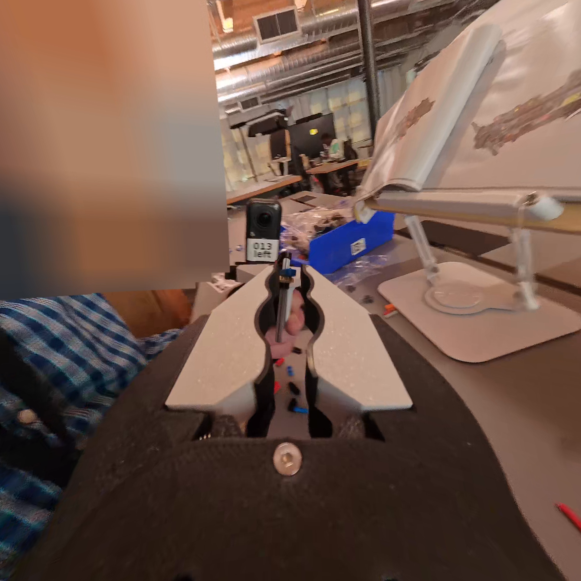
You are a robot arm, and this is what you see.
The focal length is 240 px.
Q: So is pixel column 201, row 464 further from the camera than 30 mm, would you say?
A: Yep.
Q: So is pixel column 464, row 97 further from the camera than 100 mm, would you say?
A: Yep.
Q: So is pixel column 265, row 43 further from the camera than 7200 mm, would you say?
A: Nope.
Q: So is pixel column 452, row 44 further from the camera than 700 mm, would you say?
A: Nope.
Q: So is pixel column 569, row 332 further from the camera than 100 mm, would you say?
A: Yep.
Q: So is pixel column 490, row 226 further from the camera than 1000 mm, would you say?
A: Nope.
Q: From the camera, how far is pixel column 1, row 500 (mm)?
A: 143 mm from the camera.
